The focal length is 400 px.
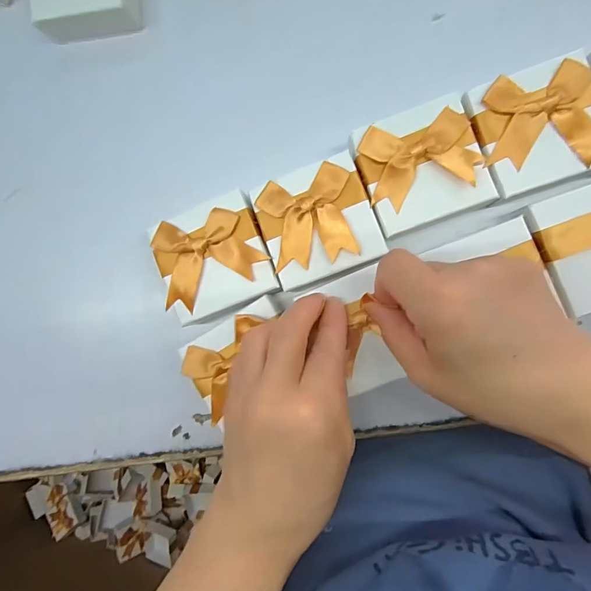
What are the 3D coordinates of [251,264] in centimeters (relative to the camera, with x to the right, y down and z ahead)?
(-2.8, -2.1, 25.2)

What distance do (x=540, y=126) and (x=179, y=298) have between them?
0.24m

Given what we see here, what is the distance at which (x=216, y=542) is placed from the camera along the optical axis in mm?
208

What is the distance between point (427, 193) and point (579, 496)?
23.4 centimetres

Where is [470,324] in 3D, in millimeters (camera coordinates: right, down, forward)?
(74, 12, 174)

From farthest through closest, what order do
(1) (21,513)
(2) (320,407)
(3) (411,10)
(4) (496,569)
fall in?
1. (1) (21,513)
2. (3) (411,10)
3. (4) (496,569)
4. (2) (320,407)

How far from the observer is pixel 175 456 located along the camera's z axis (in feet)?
0.96

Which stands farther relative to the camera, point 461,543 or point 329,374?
point 461,543

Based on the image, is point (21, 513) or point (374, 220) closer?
point (374, 220)

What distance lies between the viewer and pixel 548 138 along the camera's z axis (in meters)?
0.23

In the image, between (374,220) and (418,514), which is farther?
(418,514)

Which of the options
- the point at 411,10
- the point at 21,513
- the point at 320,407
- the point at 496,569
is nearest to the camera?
the point at 320,407

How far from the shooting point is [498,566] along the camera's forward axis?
0.22 m

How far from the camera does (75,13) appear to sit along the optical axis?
26.5cm

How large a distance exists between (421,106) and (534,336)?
17.2 cm

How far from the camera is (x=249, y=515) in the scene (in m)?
0.20

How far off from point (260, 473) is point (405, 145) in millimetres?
196

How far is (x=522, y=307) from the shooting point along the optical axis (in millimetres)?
176

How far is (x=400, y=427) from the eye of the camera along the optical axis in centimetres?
27.2

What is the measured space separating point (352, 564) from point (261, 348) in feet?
0.50

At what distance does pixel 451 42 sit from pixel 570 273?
0.17m

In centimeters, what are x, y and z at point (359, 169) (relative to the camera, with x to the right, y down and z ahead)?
(4.0, -7.9, 24.7)

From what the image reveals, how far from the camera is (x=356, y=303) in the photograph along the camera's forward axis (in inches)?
9.69
